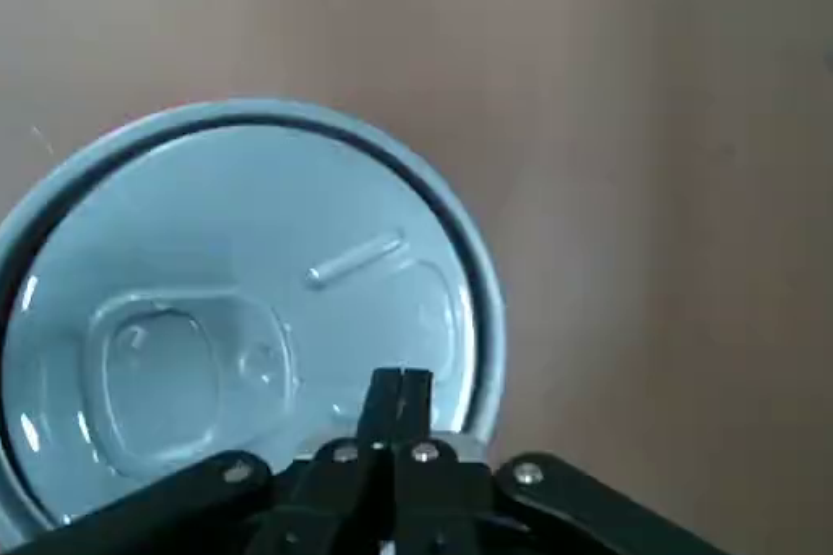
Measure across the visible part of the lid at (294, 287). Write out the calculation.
True span ≈ 12.4 cm
Endpoints: (2, 356), (454, 250)
Span in the image = √((454 − 2)² + (356 − 250)²) = 464 px
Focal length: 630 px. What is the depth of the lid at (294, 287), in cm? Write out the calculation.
Distance from the camera = focal length × true span / span in the image = 630 × 12.4 / 464 = 16.8 cm
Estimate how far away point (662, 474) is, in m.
0.497
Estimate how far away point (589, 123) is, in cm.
48.3
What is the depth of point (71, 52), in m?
0.365
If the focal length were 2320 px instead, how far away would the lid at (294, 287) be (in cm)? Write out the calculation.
Distance from the camera = focal length × true span / span in the image = 2320 × 12.4 / 464 = 62.0 cm
